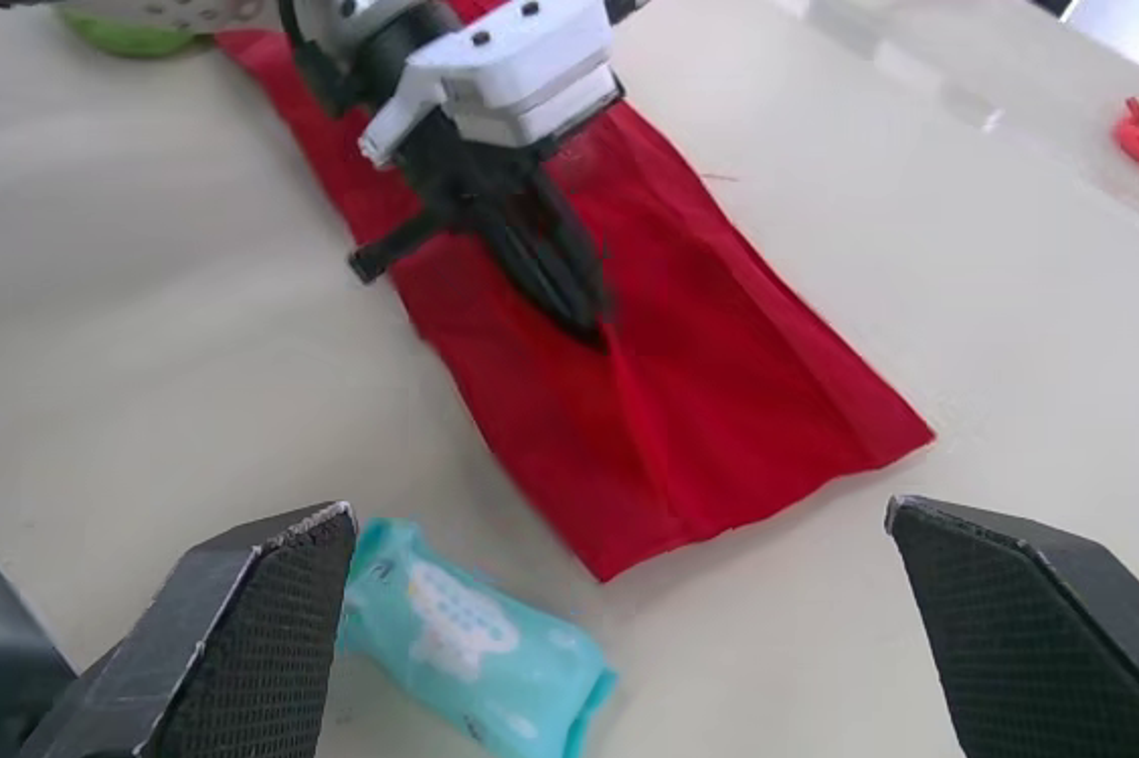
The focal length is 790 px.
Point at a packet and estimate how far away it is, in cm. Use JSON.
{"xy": [474, 653], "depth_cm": 23.7}
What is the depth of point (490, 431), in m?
0.308
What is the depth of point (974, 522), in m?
0.083
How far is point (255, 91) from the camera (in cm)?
39.7
